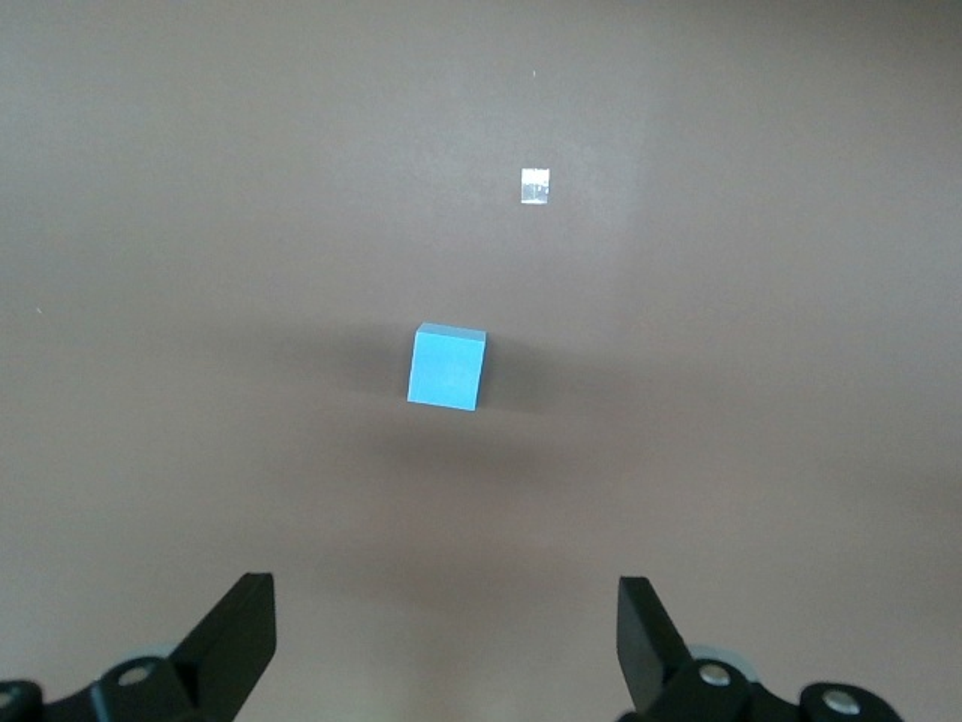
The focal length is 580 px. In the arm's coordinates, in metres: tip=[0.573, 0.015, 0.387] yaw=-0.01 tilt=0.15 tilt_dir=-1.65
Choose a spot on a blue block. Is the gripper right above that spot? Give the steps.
Blue block: pixel (448, 354)
Spot straight below the gripper: (477, 345)
Gap right in the picture ~ -0.026 m
Gap up in the picture ~ -0.007 m
Picture right, in the arm's axes = (cos(yaw), sin(yaw)) = (cos(-0.01), sin(-0.01)) = (1.000, -0.010)
Picture up, in the arm's axes = (-sin(yaw), cos(yaw)) = (0.010, 1.000)
Move = gap right * picture right + gap up * picture up = -0.026 * (1.000, -0.010) + (-0.007) * (0.010, 1.000) = (-0.026, -0.007) m
Goal = tip + move = (0.573, 0.015) + (-0.026, -0.007) = (0.547, 0.008) m
Length of the move = sqrt((-0.026)**2 + (-0.007)**2) = 0.027 m
Lined up (within 0.02 m)? 0.027 >= 0.02, so no
